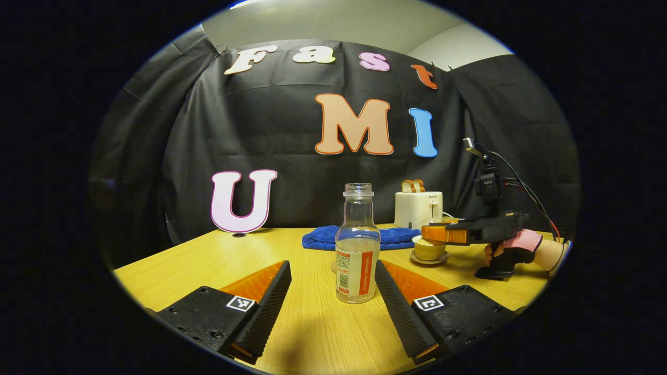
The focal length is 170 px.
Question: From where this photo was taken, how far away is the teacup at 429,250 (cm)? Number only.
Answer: 26.7

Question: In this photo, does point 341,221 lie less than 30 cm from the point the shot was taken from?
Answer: No

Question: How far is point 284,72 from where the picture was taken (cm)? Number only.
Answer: 58.7

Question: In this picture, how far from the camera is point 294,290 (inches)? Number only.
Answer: 8.6

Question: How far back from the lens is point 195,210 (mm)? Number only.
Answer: 575

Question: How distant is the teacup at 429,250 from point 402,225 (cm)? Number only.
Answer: 31.2

